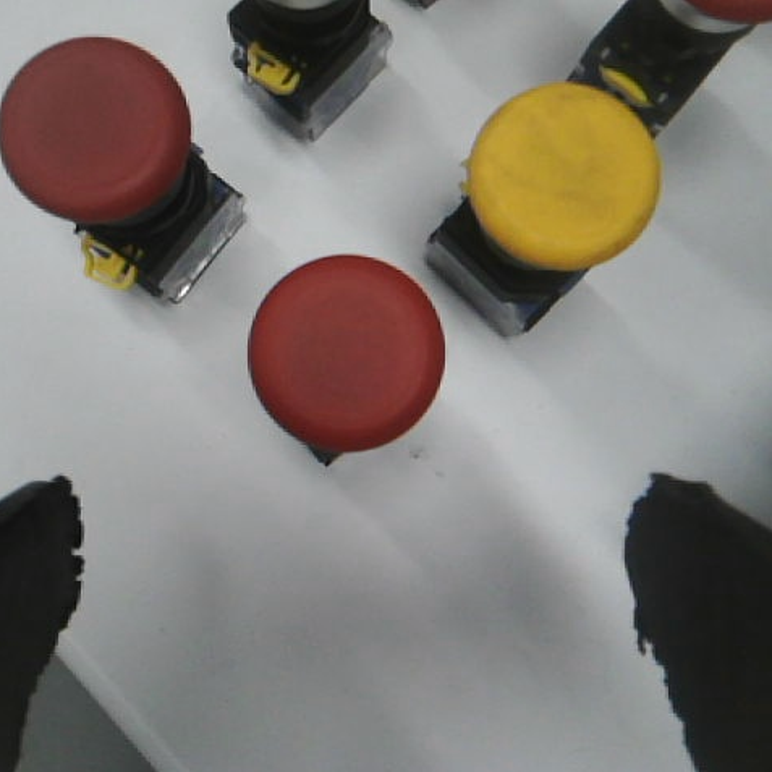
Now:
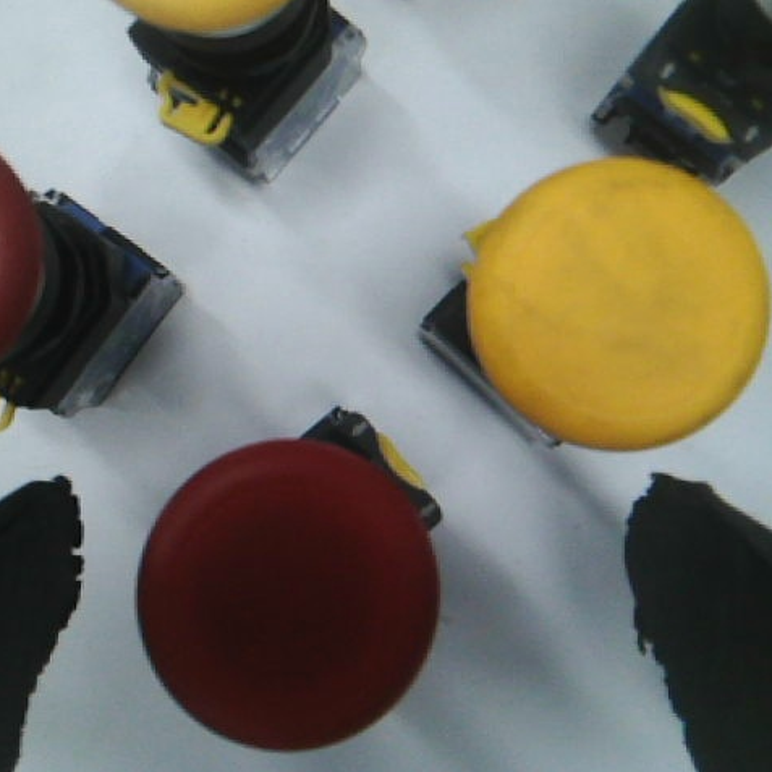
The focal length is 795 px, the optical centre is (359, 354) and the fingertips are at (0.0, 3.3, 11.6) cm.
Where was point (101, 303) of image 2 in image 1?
[200, 204]
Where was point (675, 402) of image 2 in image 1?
[599, 231]
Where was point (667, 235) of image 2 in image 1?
[595, 128]
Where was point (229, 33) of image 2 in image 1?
[306, 6]
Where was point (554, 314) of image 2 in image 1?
[523, 176]
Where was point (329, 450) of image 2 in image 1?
[378, 262]
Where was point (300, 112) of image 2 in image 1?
[341, 85]
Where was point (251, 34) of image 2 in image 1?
[321, 10]
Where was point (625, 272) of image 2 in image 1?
[568, 150]
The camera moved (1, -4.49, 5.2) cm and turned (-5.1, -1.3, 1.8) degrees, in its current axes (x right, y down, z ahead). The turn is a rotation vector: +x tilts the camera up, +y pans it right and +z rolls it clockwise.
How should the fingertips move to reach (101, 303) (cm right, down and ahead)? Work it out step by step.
Match in image 1: (200, 204)
Lens distortion: small
Without the rotation = (200, 204) rotated by (5.1, 1.3, -1.8) degrees = (210, 135)
Parallax in y = 135 - 303 = -168 px
Pixels from centre = 135 - 354 = -219 px
Depth = (focal length * move down - pixels from centre * move ahead) / parallax = (795 * (-4.49) - (-219) * 5.2) / (-168) = (-3569.55 - (-1138.8)) / (-168) = -2430.75 / (-168) = 14.5 cm
Right of the camera = (x - centre x) * depth / focal length = (101 - 359) * 14.5 / 795 = -4.7 cm
Down from the camera = (y - centre y) * depth / focal length = (303 - 354) * 14.5 / 795 = -0.9 cm
From the fingertips = (right, down, depth) - fingertips = (-4.7, -0.9, 14.5) - (0.0, 3.3, 11.6) = (-4.7, -4.2, 2.9) cm
Between the fingers? no
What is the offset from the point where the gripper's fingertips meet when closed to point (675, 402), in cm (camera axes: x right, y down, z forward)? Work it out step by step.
Match in image 1: (599, 231)
Lens distortion: small
Without the rotation = (599, 231) rotated by (5.1, 1.3, -1.8) degrees = (618, 148)
Parallax in y = 148 - 402 = -254 px
Pixels from centre = 148 - 354 = -206 px
Depth = (focal length * move down - pixels from centre * move ahead) / parallax = (795 * (-4.49) - (-206) * 5.2) / (-254) = (-3569.55 - (-1071.2)) / (-254) = -2498.35 / (-254) = 9.8 cm
Right of the camera = (x - centre x) * depth / focal length = (675 - 359) * 9.8 / 795 = 3.9 cm
Down from the camera = (y - centre y) * depth / focal length = (402 - 354) * 9.8 / 795 = 0.6 cm
From the fingertips = (right, down, depth) - fingertips = (3.9, 0.6, 9.8) - (0.0, 3.3, 11.6) = (3.9, -2.7, -1.8) cm
Between the fingers? no
